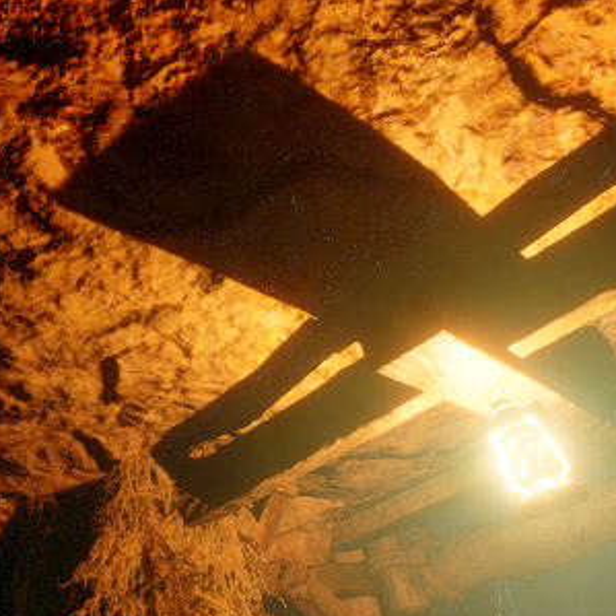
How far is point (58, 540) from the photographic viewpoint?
332 centimetres

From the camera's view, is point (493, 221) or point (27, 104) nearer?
point (27, 104)

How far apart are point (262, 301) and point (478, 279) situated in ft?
3.13

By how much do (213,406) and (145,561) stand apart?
792 millimetres

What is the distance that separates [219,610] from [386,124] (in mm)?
2161

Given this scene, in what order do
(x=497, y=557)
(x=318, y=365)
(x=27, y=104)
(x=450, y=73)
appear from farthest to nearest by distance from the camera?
(x=497, y=557) → (x=318, y=365) → (x=450, y=73) → (x=27, y=104)

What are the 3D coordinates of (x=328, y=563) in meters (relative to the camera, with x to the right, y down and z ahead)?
(0.12, 1.86, 4.83)

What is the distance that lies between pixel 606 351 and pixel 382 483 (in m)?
1.68

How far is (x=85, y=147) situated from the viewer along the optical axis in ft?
5.36

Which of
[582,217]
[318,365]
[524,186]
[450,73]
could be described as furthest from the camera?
[318,365]

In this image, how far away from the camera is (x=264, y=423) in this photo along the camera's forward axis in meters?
3.22

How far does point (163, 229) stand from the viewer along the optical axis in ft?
6.79

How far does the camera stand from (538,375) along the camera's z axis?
9.76 ft

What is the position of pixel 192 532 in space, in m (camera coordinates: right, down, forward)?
(-0.61, 1.17, 3.35)

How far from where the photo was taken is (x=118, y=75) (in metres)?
1.48

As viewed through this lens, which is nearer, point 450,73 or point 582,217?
point 450,73

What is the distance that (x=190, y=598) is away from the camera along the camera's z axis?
2.89 meters

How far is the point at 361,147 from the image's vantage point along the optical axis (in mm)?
2070

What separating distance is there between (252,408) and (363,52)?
6.69 ft

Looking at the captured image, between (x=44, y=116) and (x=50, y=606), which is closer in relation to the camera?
(x=44, y=116)

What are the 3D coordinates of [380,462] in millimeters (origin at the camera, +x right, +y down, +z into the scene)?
(442, 1030, 4492)

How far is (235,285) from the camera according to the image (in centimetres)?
251

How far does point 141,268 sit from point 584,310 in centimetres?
159
